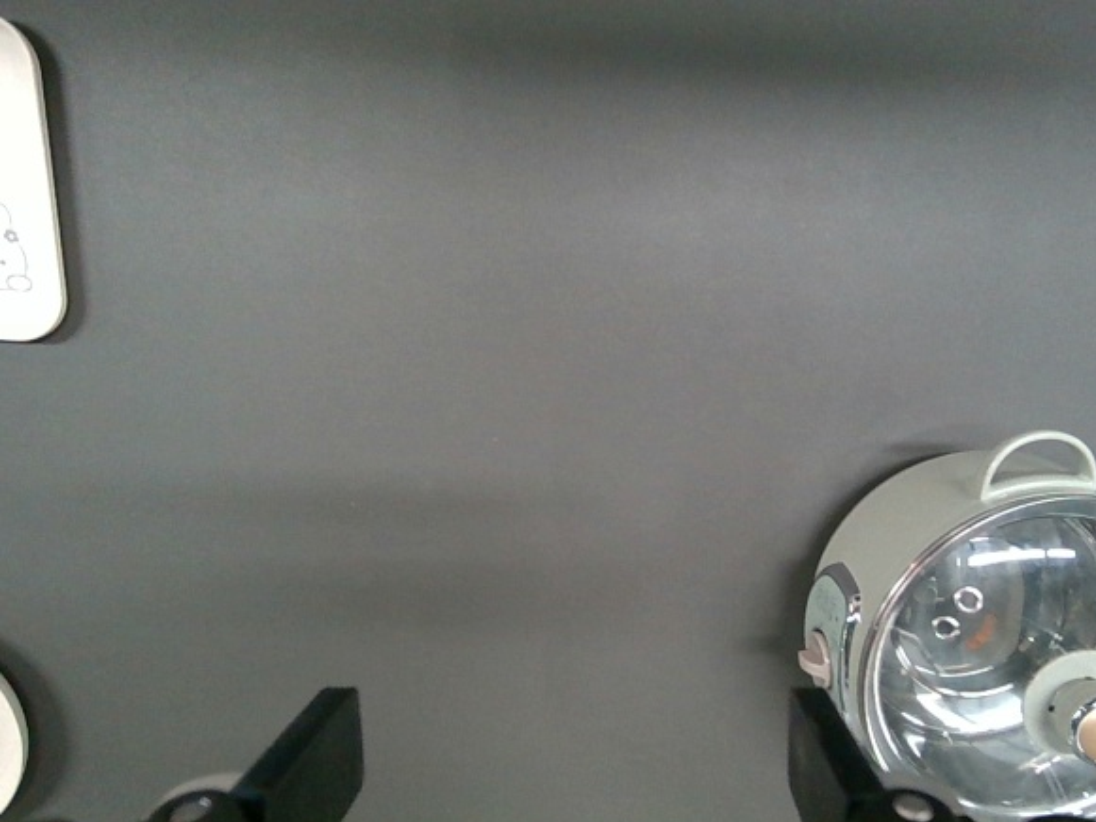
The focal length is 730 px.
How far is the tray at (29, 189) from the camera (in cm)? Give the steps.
Actual size ≈ 20.1 cm
Edges: (33, 49), (33, 342)
Size in pixels = 342 − 49 = 293 px
Distance from the camera = focal length × actual size / size in pixels = 730 × 20.1 / 293 = 50.1 cm
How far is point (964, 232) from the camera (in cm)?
52.5
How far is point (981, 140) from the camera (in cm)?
51.2
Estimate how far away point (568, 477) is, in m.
0.563
